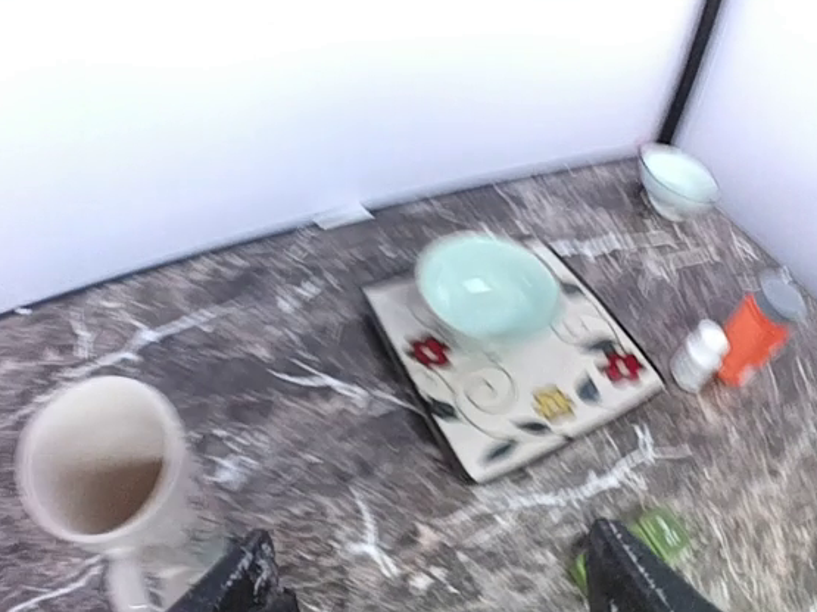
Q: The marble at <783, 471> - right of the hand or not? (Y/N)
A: Y
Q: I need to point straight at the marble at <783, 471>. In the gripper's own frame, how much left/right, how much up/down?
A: 32.9 centimeters right; 22.0 centimeters down
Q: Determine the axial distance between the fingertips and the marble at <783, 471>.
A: 20.5 centimeters
